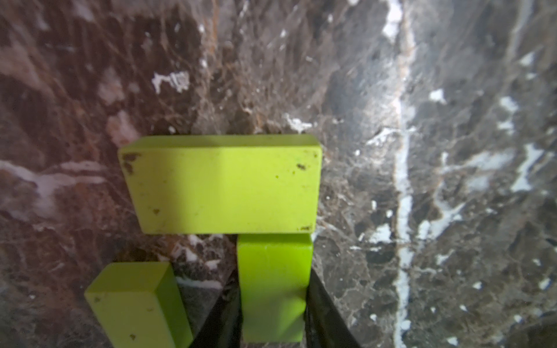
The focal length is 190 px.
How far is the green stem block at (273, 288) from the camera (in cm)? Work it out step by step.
True size ≈ 2.7 cm
Endpoints: (240, 288), (306, 288)
Size in pixels = 306 - 240 = 66 px
Distance from the camera = focal length * true size / size in pixels = 190 * 2.7 / 66 = 7.8 cm
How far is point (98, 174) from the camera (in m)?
0.076
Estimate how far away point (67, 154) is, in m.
0.073
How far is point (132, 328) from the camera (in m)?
0.089
